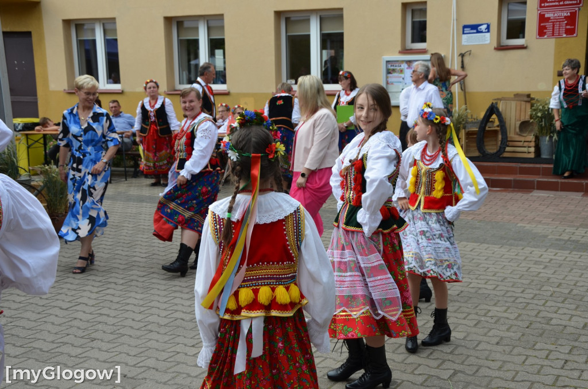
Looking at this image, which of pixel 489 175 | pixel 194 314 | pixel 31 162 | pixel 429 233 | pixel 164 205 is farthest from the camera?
pixel 31 162

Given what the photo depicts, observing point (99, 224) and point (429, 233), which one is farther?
point (99, 224)

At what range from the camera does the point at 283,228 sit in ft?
9.32

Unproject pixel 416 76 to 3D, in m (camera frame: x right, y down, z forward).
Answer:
(1.82, -1.76, 9.34)

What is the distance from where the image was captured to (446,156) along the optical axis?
4422mm

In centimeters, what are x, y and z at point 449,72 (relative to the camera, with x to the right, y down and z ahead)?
(250, -196, 1006)

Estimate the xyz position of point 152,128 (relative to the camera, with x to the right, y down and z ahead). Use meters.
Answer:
(-2.47, -1.15, 10.98)

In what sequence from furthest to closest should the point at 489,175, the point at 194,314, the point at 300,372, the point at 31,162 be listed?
1. the point at 31,162
2. the point at 489,175
3. the point at 194,314
4. the point at 300,372

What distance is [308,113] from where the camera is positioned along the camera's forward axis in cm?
616

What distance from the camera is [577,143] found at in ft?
33.3

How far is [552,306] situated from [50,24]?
1438 cm

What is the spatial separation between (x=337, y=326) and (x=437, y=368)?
0.85 meters

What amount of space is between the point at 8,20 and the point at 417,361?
51.1 ft

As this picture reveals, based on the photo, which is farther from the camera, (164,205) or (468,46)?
(468,46)

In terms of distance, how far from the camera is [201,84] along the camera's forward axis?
950cm

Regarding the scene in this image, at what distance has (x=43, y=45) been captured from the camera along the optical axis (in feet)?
52.5

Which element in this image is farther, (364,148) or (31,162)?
(31,162)

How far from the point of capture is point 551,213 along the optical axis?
8.65 meters

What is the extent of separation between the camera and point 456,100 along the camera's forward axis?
39.4 feet

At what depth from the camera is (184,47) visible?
586 inches

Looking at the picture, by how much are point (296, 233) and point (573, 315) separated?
3141 mm

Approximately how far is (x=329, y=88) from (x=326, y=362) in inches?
389

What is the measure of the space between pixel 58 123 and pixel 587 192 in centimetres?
1136
